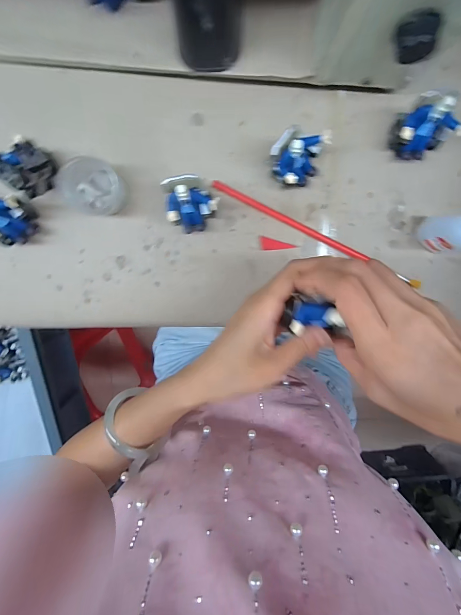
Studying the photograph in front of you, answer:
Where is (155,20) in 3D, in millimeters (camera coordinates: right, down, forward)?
(-73, -279, 290)

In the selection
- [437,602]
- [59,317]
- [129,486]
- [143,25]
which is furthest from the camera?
[59,317]

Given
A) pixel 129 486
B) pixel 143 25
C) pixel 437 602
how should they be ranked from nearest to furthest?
pixel 437 602
pixel 129 486
pixel 143 25

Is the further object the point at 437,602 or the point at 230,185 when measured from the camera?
the point at 230,185

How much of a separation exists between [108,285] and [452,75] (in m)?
0.44

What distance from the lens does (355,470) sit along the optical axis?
0.24 meters

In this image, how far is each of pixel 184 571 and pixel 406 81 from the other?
1.424 ft

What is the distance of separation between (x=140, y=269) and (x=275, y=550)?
0.29 m

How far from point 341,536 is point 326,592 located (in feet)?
0.10

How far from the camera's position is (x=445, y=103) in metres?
0.26

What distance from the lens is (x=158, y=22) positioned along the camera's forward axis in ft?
0.95

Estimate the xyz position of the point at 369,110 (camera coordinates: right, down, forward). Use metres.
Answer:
(0.152, -0.216, 0.323)

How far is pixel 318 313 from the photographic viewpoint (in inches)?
8.29

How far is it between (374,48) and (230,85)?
0.451 ft

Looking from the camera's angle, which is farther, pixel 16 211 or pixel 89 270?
pixel 89 270

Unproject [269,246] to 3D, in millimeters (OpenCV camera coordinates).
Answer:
(44, -69, 336)

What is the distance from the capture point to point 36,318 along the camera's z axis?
36.3cm

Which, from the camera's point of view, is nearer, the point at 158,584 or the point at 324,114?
the point at 158,584

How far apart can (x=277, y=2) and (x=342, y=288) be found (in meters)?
0.41

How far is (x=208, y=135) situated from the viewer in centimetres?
32.3

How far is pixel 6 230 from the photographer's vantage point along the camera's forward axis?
1.040 feet

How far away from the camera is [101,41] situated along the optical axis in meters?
0.30

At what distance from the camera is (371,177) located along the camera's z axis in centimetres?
33.0
